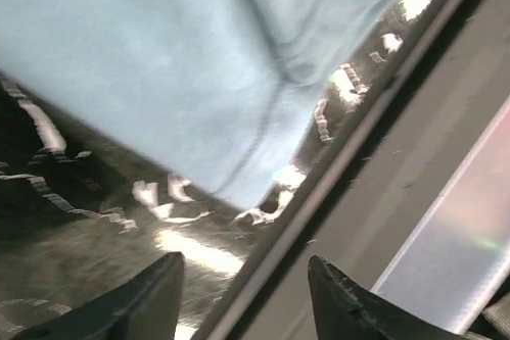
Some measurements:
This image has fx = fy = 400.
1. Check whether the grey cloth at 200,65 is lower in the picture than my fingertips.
no
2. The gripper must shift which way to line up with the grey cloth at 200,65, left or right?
left
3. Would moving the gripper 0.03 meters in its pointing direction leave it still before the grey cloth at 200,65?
yes
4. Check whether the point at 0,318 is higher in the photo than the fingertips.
no
